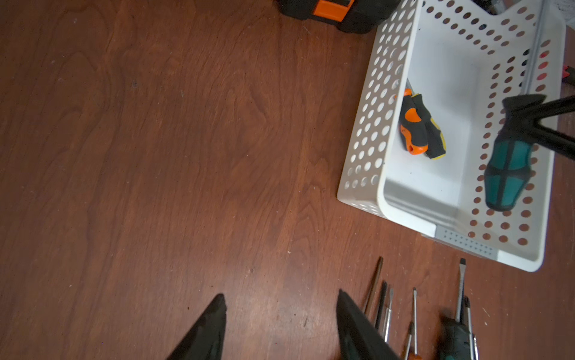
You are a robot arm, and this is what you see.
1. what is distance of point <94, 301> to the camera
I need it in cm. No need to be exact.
18
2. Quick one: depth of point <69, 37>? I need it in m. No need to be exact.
0.19
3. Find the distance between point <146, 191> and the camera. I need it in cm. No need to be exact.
20
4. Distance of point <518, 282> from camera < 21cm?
no
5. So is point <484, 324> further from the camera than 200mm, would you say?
yes
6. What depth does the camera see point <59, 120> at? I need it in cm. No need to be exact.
18
